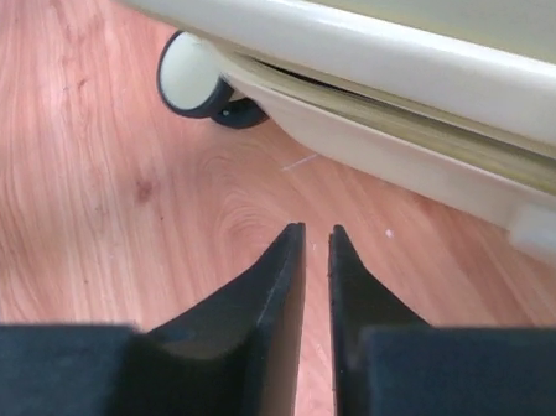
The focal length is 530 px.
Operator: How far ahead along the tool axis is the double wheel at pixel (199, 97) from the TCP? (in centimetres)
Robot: about 13.6 centimetres
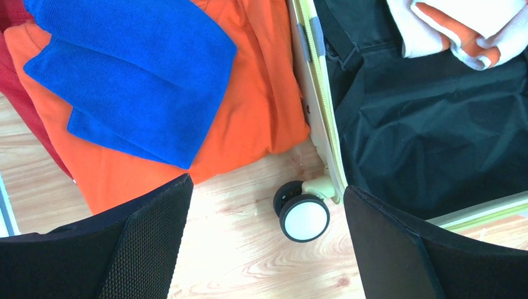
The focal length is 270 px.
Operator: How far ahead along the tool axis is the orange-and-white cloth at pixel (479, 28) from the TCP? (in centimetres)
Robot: about 21.8 centimetres
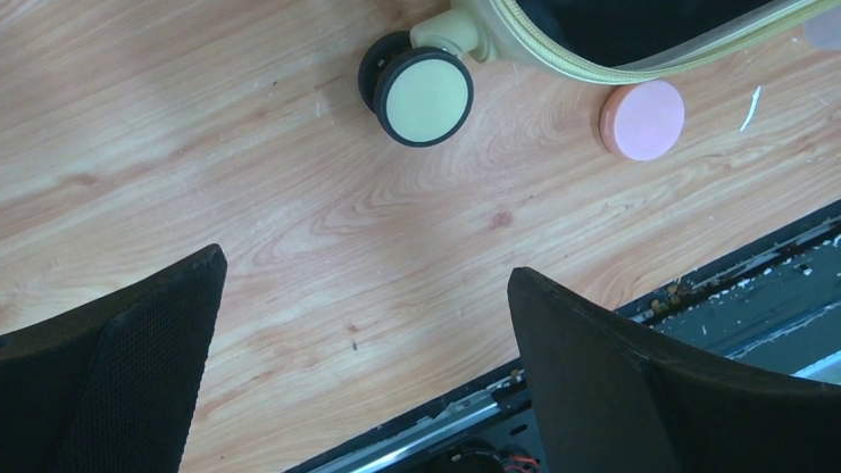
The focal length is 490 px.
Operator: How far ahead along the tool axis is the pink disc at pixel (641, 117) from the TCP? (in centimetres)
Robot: about 17.9 centimetres
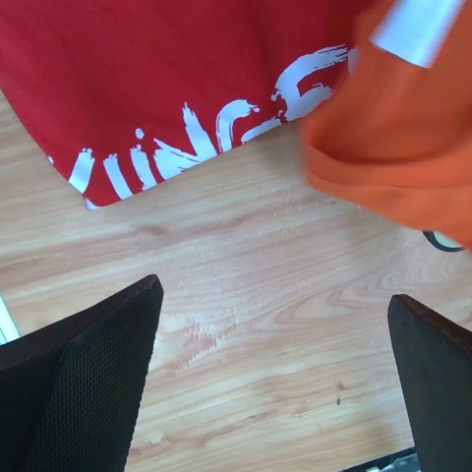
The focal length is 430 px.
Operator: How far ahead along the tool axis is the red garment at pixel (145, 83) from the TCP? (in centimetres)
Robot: about 14.7 centimetres
